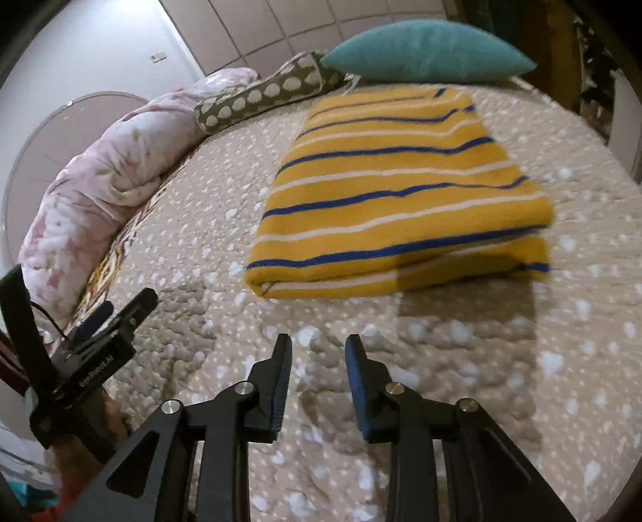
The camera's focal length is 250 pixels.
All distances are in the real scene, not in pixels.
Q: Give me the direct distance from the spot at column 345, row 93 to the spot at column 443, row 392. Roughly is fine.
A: Straight line: 55 cm.
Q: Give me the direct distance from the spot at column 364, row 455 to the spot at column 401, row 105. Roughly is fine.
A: Straight line: 27 cm.
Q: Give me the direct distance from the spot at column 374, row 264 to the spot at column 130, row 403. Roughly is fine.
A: Straight line: 26 cm.
